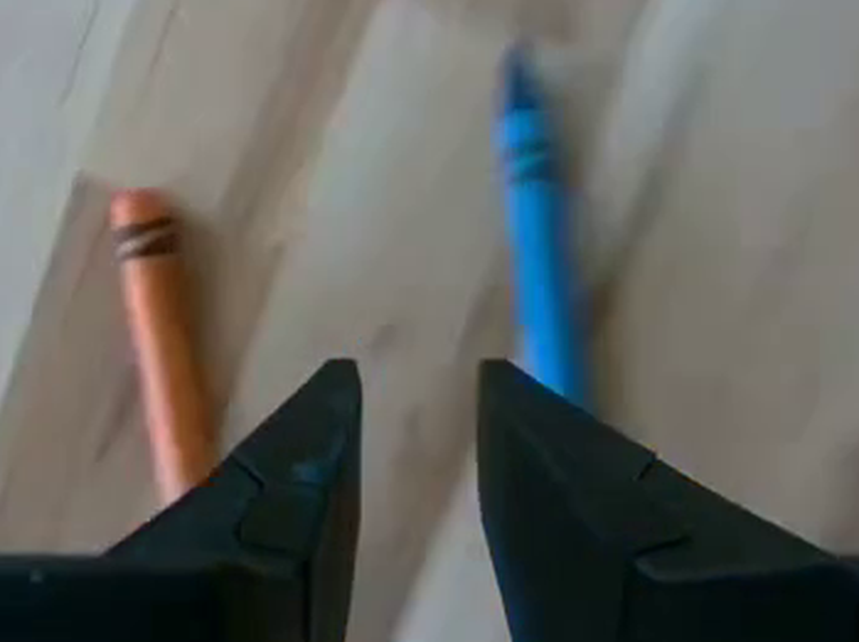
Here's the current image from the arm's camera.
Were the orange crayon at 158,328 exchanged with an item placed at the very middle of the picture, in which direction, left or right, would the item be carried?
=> Left
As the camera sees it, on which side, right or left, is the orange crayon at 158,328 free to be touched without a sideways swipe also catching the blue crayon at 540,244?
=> Left
